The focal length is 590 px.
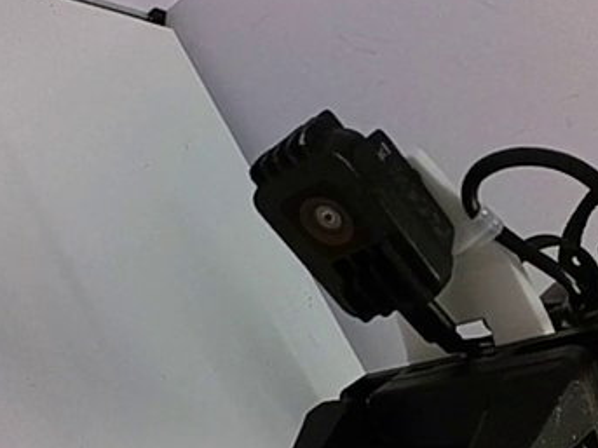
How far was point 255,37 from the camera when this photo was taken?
778 millimetres

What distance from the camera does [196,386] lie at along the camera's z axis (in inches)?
17.61

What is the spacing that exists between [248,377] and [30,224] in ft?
0.78

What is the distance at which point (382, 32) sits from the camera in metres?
0.73

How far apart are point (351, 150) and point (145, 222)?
0.39 metres

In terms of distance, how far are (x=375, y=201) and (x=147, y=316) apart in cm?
33.6

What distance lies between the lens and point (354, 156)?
0.14 meters

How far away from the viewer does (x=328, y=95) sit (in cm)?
76.0

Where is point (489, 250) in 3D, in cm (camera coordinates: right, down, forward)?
(5.4, 0.7, 16.2)

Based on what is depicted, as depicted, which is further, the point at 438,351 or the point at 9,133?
the point at 9,133

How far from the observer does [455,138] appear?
719 millimetres

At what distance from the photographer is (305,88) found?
2.519 ft

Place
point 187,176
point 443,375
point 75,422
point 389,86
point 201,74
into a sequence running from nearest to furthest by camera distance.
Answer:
point 443,375 < point 75,422 < point 187,176 < point 389,86 < point 201,74

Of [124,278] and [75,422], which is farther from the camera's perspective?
[124,278]

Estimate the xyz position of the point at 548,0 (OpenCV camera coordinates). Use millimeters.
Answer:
(304, -281, 657)

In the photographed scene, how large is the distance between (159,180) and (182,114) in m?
0.14

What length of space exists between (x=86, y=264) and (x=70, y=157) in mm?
100

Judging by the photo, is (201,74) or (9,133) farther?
(201,74)

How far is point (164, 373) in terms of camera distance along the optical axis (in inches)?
16.69

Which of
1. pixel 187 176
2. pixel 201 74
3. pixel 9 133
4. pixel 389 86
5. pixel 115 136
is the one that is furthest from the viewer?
pixel 201 74

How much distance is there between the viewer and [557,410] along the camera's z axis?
119 mm

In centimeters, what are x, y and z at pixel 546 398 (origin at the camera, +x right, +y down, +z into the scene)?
(5.7, 3.9, 12.3)

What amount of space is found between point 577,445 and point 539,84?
640mm
